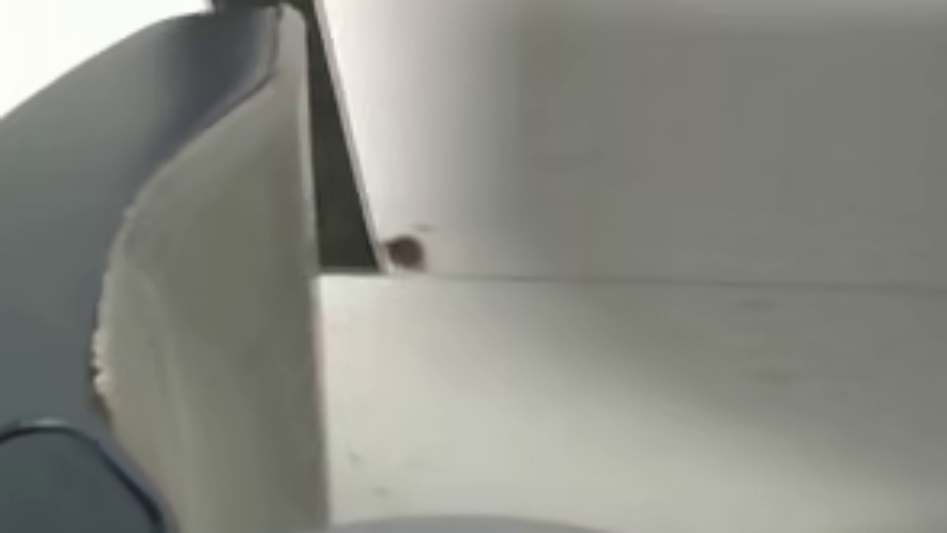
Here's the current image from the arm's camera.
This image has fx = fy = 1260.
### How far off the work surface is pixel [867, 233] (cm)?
0 cm

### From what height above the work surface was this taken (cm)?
18 cm

